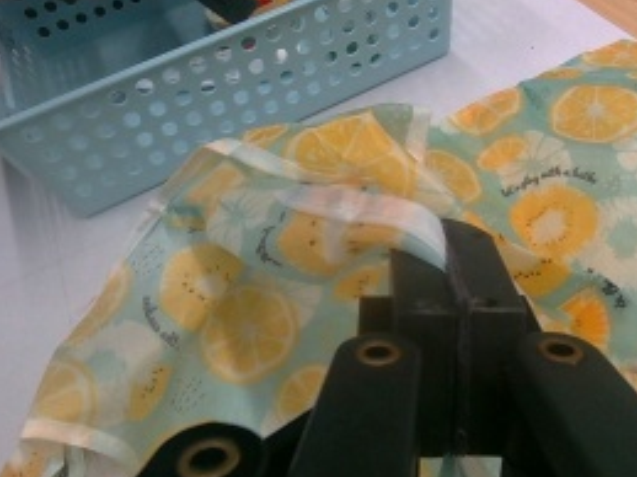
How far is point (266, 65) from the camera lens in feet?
1.017

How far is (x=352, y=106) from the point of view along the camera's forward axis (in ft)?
1.155

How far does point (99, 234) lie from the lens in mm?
335

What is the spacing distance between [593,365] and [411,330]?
0.087 ft

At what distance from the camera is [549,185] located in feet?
0.874

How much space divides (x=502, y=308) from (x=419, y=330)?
0.043 ft

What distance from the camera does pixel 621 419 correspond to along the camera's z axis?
2.20 inches

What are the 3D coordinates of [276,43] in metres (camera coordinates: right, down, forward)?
(-0.022, -0.109, 0.301)

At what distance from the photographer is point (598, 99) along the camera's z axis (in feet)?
0.914

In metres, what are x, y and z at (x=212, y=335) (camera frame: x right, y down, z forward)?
(-0.047, 0.045, 0.255)

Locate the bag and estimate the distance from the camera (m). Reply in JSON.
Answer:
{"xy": [628, 224], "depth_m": 0.237}

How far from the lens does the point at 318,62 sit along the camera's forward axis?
12.74 inches

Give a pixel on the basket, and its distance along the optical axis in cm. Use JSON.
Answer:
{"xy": [237, 89], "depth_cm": 31.5}

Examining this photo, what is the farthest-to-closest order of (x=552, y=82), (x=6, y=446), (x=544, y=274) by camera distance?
1. (x=552, y=82)
2. (x=6, y=446)
3. (x=544, y=274)

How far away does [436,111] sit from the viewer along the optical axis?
334mm

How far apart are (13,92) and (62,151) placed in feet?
0.312

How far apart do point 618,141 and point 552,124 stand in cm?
3.8

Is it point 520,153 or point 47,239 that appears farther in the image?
point 47,239

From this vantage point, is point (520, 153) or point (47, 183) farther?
point (47, 183)
